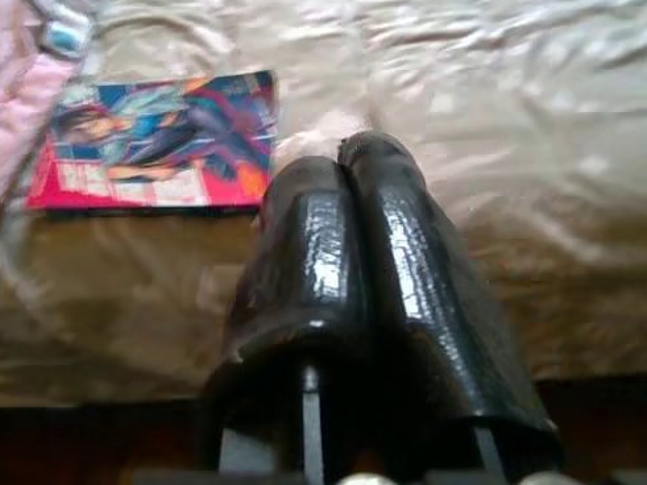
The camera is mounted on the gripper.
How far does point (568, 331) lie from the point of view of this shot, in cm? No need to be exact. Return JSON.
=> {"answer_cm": 50}
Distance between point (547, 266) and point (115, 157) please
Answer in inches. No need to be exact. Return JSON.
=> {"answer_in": 16}
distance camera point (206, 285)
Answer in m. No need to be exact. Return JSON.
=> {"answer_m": 0.45}
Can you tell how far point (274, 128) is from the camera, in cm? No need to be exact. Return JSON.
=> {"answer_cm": 48}
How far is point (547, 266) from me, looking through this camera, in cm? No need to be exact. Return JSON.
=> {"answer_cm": 45}
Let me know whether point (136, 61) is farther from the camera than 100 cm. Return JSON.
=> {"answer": false}
